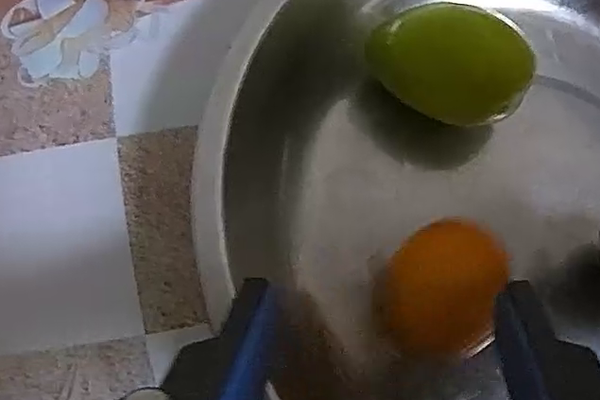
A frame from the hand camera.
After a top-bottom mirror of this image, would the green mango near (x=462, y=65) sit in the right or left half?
Right
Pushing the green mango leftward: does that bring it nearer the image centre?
Yes
